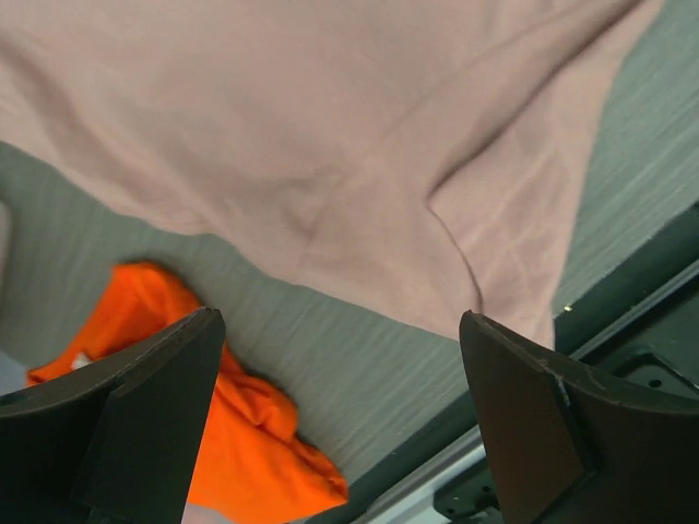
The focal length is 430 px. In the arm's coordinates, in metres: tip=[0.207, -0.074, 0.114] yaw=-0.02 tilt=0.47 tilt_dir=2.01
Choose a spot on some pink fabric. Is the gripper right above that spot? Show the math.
Pink fabric: pixel (387, 152)
Spot straight below the gripper: (383, 216)
Gap right in the picture: about 0.001 m
Gap up in the picture: about 0.036 m
Picture right, in the arm's axes = (cos(yaw), sin(yaw)) = (cos(-0.02), sin(-0.02)) = (1.000, -0.020)
Picture up, in the arm's axes = (-sin(yaw), cos(yaw)) = (0.020, 1.000)
Move = gap right * picture right + gap up * picture up = 0.001 * (1.000, -0.020) + 0.036 * (0.020, 1.000) = (0.002, 0.036) m
Target = tip + move = (0.207, -0.074) + (0.002, 0.036) = (0.209, -0.038) m
Length of the move = sqrt(0.002^2 + 0.036^2) = 0.036 m
Lined up (within 0.02 m)? 0.036 >= 0.02, so no
